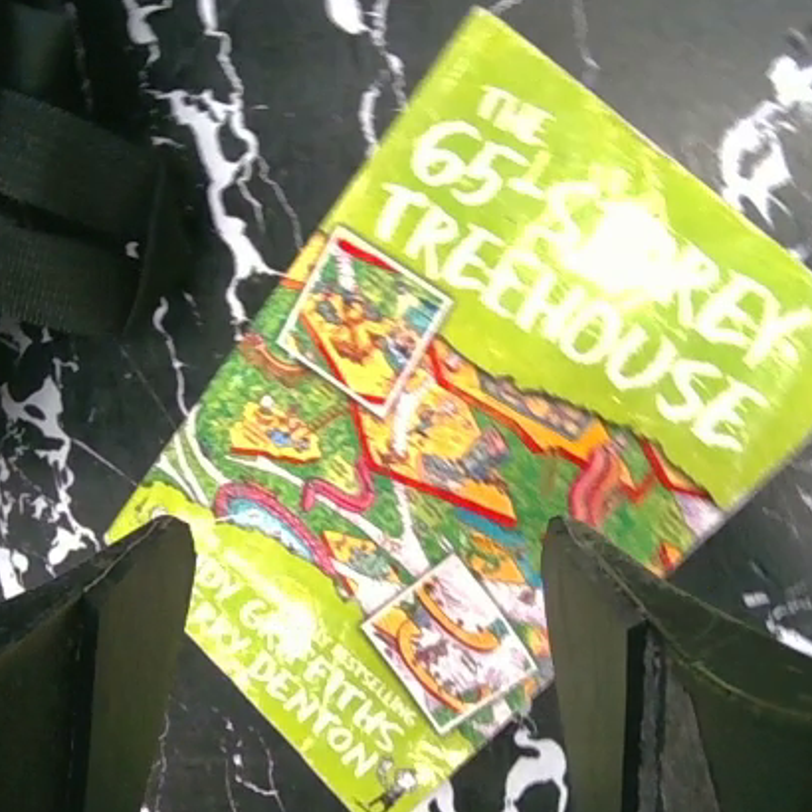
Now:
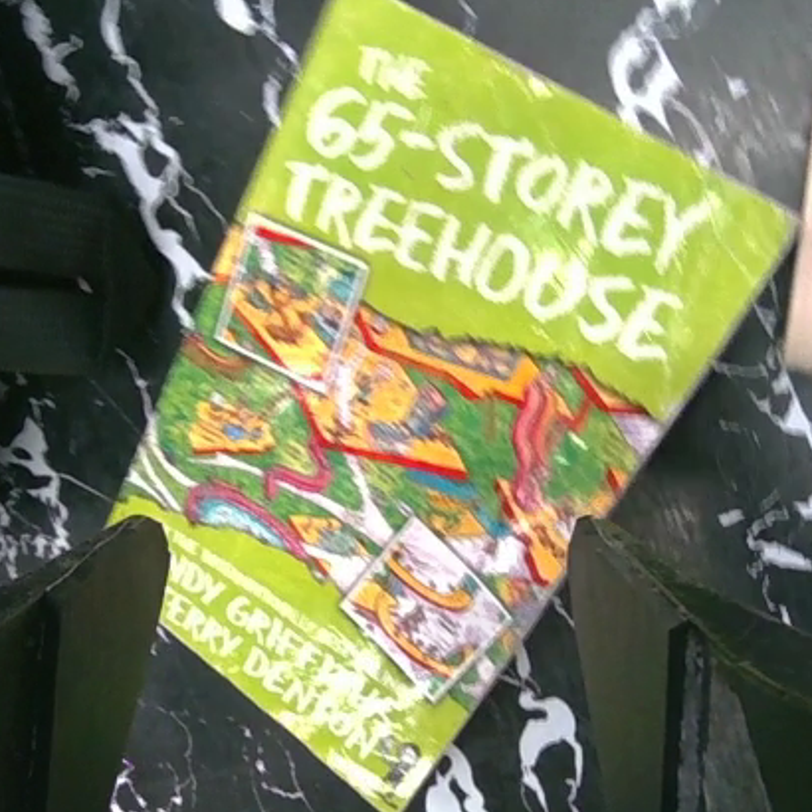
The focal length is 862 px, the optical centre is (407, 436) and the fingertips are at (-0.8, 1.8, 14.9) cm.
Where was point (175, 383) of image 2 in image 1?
[225, 378]
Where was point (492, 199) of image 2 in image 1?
[593, 262]
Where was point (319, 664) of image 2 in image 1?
[328, 678]
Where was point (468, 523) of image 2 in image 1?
[508, 570]
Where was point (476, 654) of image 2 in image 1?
[494, 696]
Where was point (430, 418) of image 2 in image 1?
[488, 463]
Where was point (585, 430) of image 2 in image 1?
[644, 503]
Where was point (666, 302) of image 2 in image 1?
[750, 396]
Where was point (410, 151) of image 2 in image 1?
[517, 197]
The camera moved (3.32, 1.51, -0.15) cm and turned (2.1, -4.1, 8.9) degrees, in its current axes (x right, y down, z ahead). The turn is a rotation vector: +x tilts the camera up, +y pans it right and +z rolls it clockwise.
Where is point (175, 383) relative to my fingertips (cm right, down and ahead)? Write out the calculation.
Same point in image 1: (225, 378)
Lens distortion: small
Without the rotation = (225, 378) rotated by (-2.1, 4.1, -8.9) degrees = (284, 434)
Disparity in x = 284 - 175 = 109 px
Pixels from centre = 284 - 407 = -123 px
Depth = (focal length × move right - pixels from centre × move ahead) / disparity = (862 × 3.32 - (-123) × (-0.15)) / 109 = (2861.84 - 18.45) / 109 = 2843.39 / 109 = 26.1 cm
Right of the camera = (x - centre x) × depth / focal length = (175 - 407) × 26.1 / 862 = -7.0 cm
Down from the camera = (y - centre y) × depth / focal length = (383 - 436) × 26.1 / 862 = -1.6 cm
Offset = (right, down, depth) - fingertips = (-7.0, -1.6, 26.1) - (-0.8, 1.8, 14.9) = (-6.2, -3.4, 11.2) cm
Between the fingers? no
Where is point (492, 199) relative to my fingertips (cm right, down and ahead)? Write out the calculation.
Same point in image 1: (593, 262)
Lens distortion: small
Without the rotation = (593, 262) rotated by (-2.1, 4.1, -8.9) degrees = (630, 260)
Disparity in x = 630 - 492 = 138 px
Pixels from centre = 630 - 407 = 223 px
Depth = (focal length × move right - pixels from centre × move ahead) / disparity = (862 × 3.32 - 223 × (-0.15)) / 138 = (2861.84 - (-33.45)) / 138 = 2895.29 / 138 = 21.0 cm
Right of the camera = (x - centre x) × depth / focal length = (492 - 407) × 21.0 / 862 = 2.1 cm
Down from the camera = (y - centre y) × depth / focal length = (199 - 436) × 21.0 / 862 = -5.8 cm
Offset = (right, down, depth) - fingertips = (2.1, -5.8, 21.0) - (-0.8, 1.8, 14.9) = (2.9, -7.6, 6.1) cm
Between the fingers? no
